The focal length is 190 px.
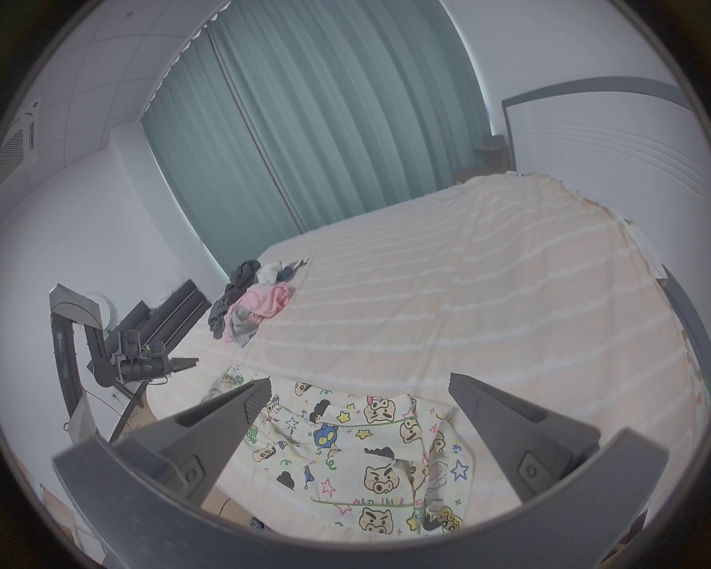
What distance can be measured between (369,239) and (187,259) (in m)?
2.52

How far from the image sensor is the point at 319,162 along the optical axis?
1.36 metres

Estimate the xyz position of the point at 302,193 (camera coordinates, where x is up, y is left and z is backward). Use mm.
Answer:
(812, 467, -1564)

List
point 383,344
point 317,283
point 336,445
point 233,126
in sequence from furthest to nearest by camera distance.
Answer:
point 233,126 → point 317,283 → point 383,344 → point 336,445

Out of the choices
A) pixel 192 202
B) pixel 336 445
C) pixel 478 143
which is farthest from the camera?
pixel 192 202

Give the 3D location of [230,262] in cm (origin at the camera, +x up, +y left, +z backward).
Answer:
(30.9, 169.3, -231.6)

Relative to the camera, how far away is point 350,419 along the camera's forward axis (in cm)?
26.8

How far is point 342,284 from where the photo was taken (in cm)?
64.5

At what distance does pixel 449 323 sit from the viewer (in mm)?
353

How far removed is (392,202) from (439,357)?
4.606 ft

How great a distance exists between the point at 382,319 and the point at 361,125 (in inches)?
55.12

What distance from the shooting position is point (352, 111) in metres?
1.07

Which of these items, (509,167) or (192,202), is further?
(192,202)

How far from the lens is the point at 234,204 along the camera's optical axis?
68.91 inches

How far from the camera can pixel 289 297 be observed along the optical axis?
0.71 m

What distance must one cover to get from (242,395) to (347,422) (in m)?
0.26

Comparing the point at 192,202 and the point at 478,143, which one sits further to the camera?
the point at 192,202

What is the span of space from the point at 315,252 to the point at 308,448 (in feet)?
2.95

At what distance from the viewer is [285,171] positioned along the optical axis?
57.42 inches

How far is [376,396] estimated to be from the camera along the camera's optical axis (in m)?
0.31

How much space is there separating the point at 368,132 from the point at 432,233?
3.427ft

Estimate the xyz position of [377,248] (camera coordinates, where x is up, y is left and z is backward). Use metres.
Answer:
(0.148, -0.088, -0.759)

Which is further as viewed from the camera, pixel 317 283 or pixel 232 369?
pixel 317 283
